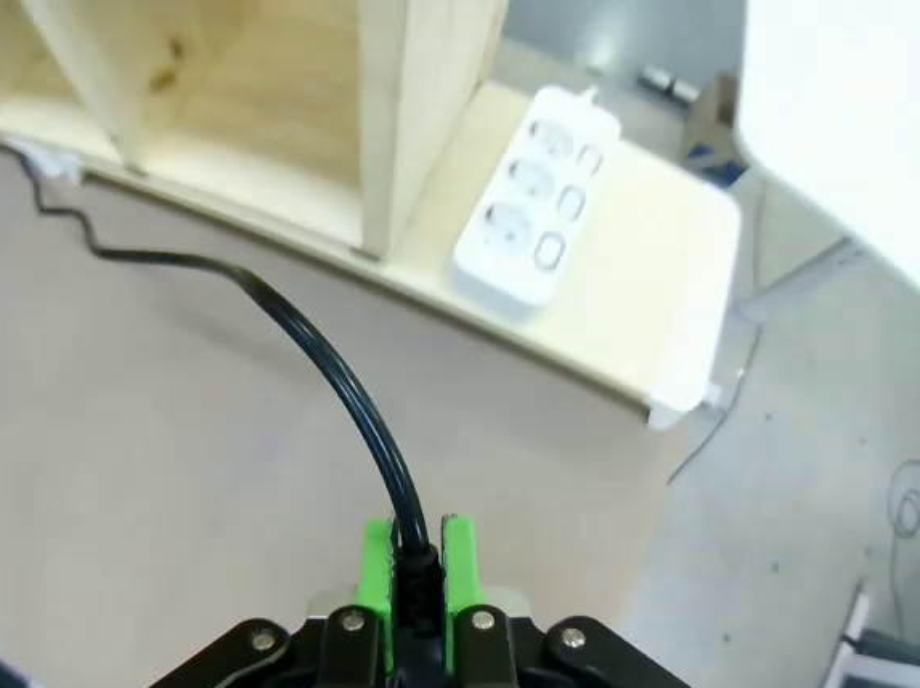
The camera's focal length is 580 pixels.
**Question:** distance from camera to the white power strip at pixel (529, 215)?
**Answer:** The camera is 365 mm from the white power strip at pixel (529, 215).

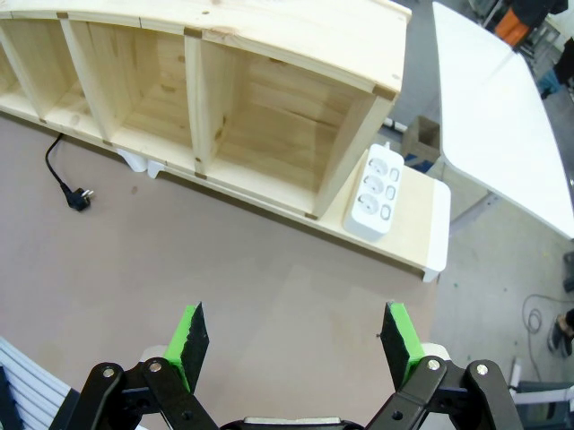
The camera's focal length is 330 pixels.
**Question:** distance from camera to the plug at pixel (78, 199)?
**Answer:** The camera is 487 mm from the plug at pixel (78, 199).

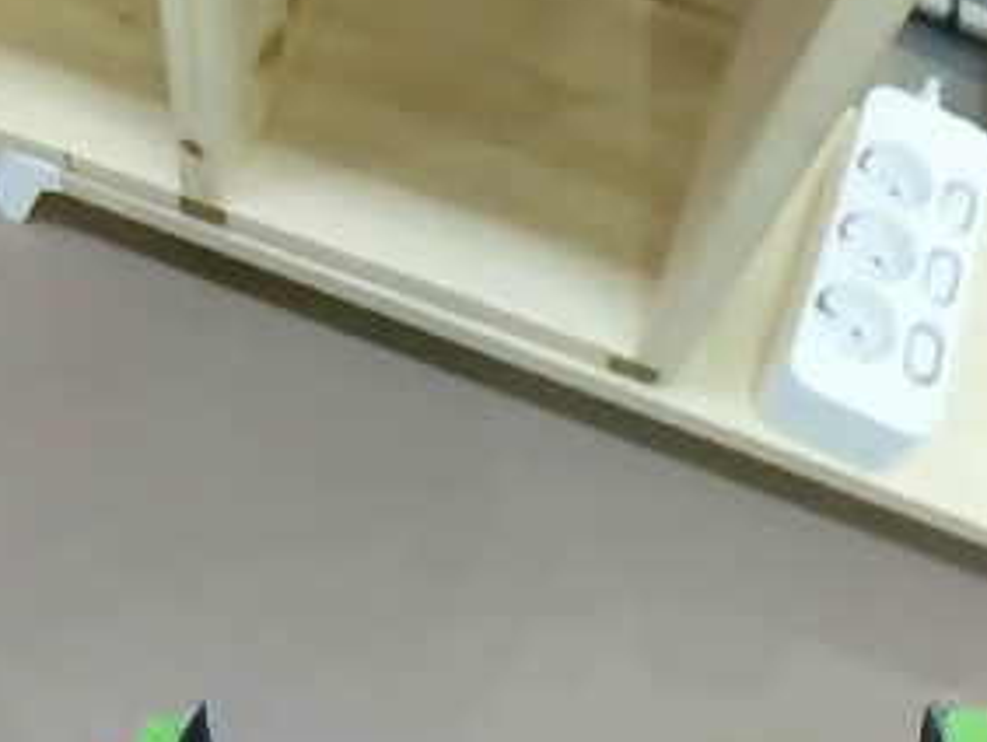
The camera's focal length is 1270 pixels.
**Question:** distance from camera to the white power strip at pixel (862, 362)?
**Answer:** The camera is 503 mm from the white power strip at pixel (862, 362).

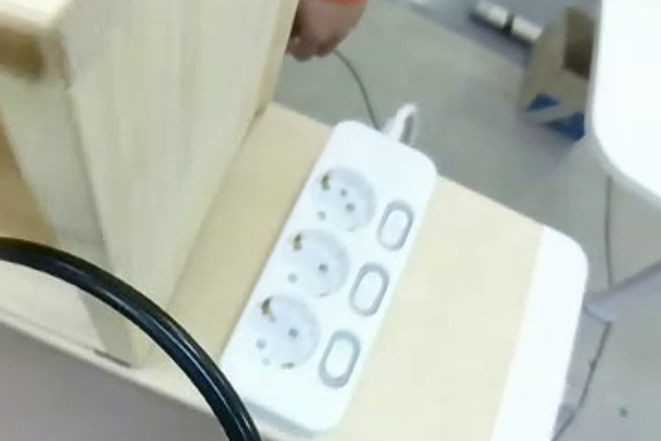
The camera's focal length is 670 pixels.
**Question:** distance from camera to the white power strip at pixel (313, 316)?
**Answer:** The camera is 344 mm from the white power strip at pixel (313, 316).

